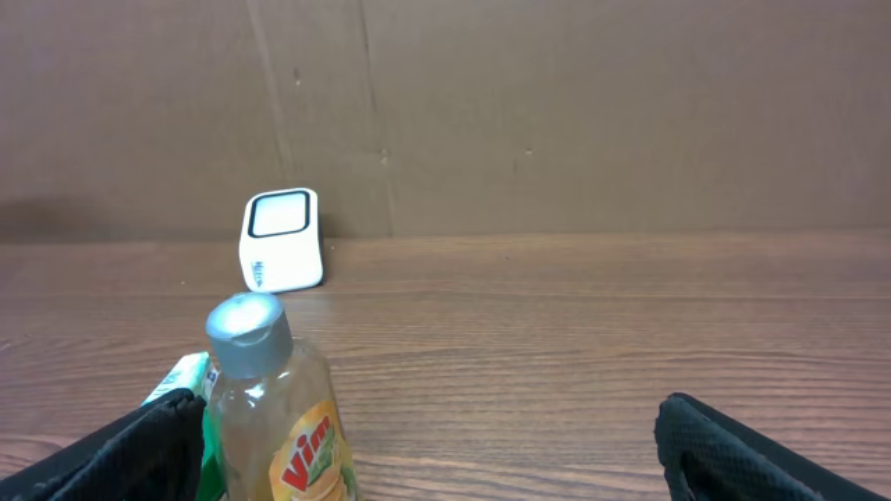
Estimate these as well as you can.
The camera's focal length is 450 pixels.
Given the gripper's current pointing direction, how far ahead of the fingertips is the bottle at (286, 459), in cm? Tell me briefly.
6.8 cm from the fingertips.
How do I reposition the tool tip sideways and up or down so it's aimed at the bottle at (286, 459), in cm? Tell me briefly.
6.8 cm to the left and 9.4 cm down, roughly.
